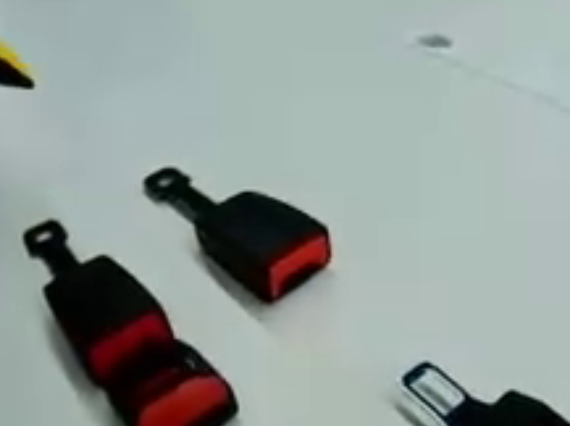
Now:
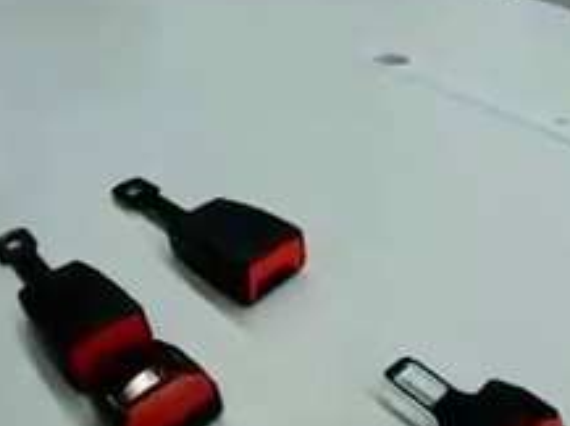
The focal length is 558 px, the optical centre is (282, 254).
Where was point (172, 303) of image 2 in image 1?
[194, 300]
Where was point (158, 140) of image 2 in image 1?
[194, 127]
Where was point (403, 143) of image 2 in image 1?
[442, 131]
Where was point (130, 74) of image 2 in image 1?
[169, 59]
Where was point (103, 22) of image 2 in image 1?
[145, 4]
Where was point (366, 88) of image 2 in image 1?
[408, 71]
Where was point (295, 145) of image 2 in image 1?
[332, 133]
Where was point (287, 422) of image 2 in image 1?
[303, 424]
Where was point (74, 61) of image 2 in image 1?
[115, 45]
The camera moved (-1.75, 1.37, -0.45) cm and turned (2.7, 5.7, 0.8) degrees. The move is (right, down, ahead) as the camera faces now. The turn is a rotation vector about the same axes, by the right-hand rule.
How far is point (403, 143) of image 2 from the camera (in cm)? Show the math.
Match in image 1: (442, 131)
Lens distortion: too large to triangulate
Estimated depth ≈ 50.6 cm
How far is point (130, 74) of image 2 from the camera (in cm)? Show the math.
Match in image 1: (169, 59)
Lens distortion: too large to triangulate
Estimated depth ≈ 61.0 cm
